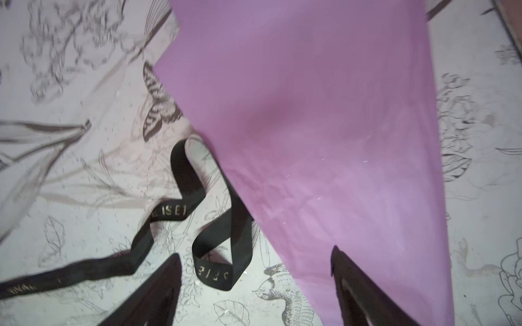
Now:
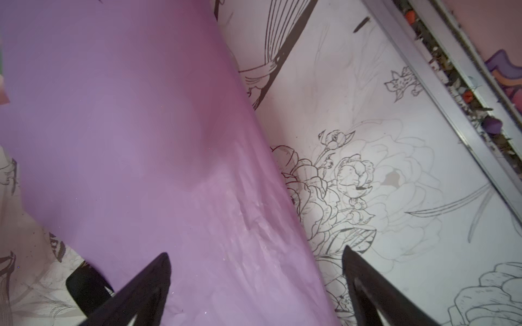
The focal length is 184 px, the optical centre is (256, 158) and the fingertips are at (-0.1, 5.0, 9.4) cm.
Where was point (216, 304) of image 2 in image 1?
[334, 189]
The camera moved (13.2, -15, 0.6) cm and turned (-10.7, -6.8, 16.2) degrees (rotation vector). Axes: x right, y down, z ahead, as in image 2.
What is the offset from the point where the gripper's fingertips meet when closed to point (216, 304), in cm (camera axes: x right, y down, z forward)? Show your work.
In image 1: (334, 189)
Lens distortion: small
Corrected for the turn = (334, 189) rotated by (10.7, 6.8, -16.2) degrees = (362, 128)
Disparity in y = 128 − 304 = -176 px
Pixels from centre = 128 − 158 = -30 px
Depth = (focal length × move down − pixels from centre × move ahead) ÷ disparity = (184 × (-15) − (-30) × 0.6) ÷ (-176) = (-2760 − (-18)) ÷ (-176) = -2742 ÷ (-176) = 15.6 cm
Right of the camera ≈ -3.4 cm
Down from the camera ≈ 11.7 cm
From the fingertips = (right, down, depth) − fingertips = (-3.4, 11.7, 15.6) − (-0.1, 5.0, 9.4) = (-3.3, 6.7, 6.2) cm
Between the fingers? no
